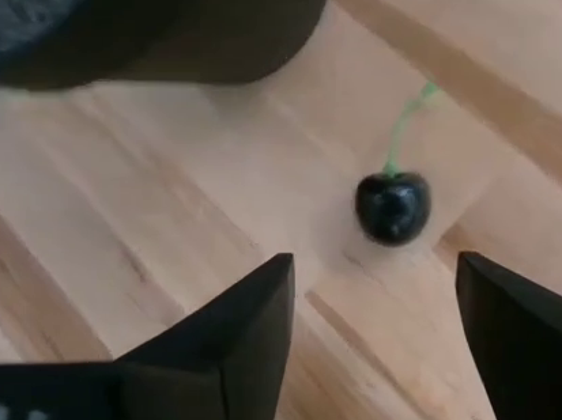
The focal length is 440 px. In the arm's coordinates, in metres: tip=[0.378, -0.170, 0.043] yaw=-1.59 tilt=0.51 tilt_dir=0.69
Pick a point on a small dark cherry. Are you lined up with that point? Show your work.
Small dark cherry: pixel (392, 205)
Spot straight below the gripper: (417, 250)
Error right in the image ≈ -0.003 m
Error up in the image ≈ 0.015 m
Image right, in the arm's axes = (cos(yaw), sin(yaw)) = (cos(-1.59), sin(-1.59)) = (-0.019, -1.000)
Image up, in the arm's axes = (-sin(yaw), cos(yaw)) = (1.000, -0.019)
Move = error right · image right + error up · image up = -0.003 · (-0.019, -1.000) + 0.015 · (1.000, -0.019) = (0.015, 0.003) m
New position = tip + move = (0.378, -0.170) + (0.015, 0.003) = (0.393, -0.167) m
Length of the move = √(0.015² + 0.003²) = 0.015 m
Lined up (within 0.02 m)? 0.015 < 0.02, so yes
